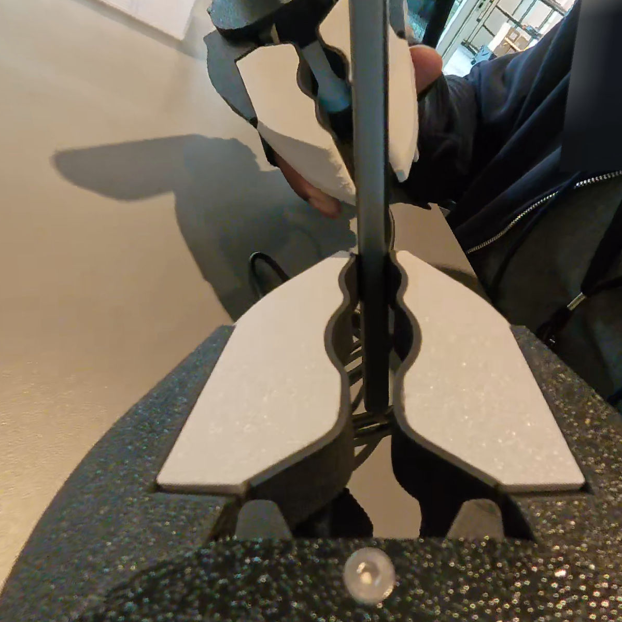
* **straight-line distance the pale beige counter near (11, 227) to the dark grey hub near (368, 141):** 0.16 meters
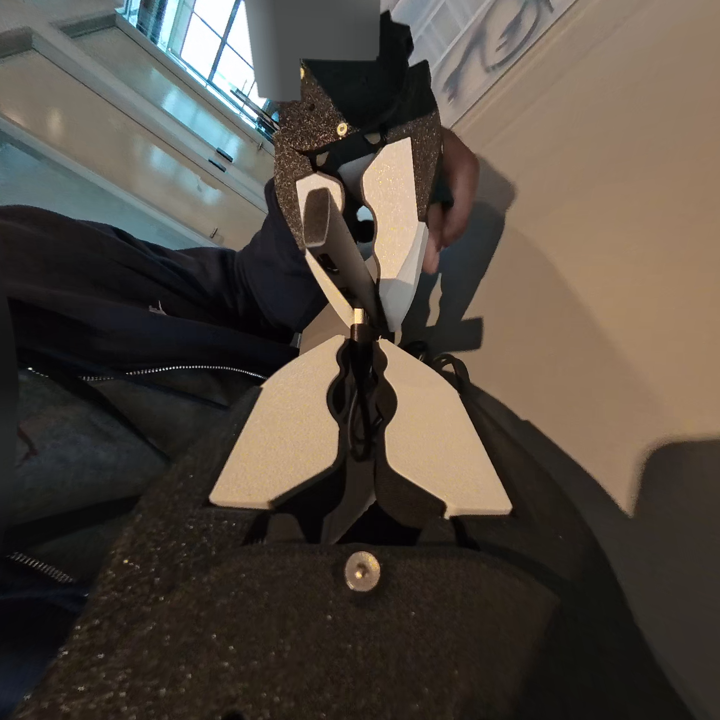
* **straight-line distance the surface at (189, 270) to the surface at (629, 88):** 0.38 meters
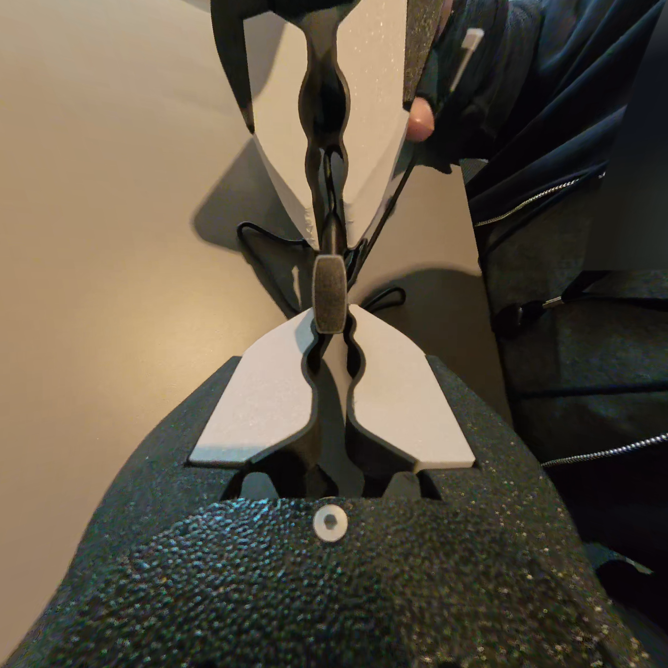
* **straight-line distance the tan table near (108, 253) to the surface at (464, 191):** 0.33 meters
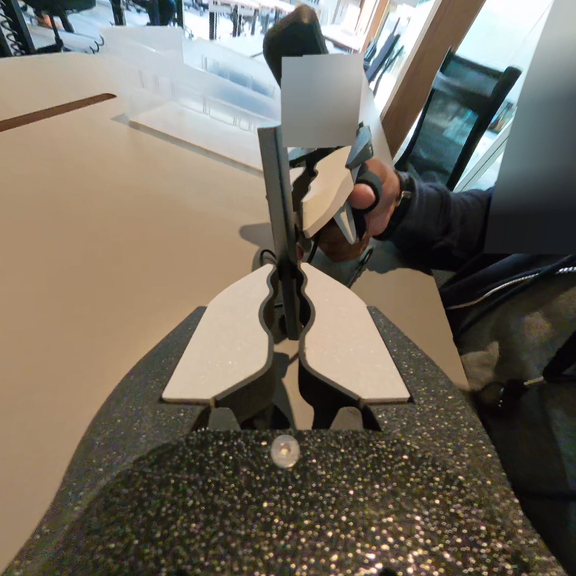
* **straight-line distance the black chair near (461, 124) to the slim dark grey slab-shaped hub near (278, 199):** 1.10 meters
